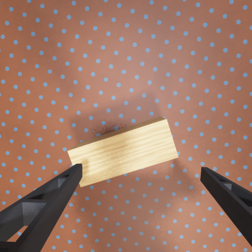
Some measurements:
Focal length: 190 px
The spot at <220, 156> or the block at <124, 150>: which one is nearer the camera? the block at <124, 150>
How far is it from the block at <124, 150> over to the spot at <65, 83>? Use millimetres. 120 millimetres
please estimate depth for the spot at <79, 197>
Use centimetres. 26.3 centimetres
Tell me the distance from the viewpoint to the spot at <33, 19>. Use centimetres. 23.9 centimetres
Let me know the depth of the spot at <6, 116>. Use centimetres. 25.4 centimetres
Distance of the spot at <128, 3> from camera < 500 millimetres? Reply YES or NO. YES
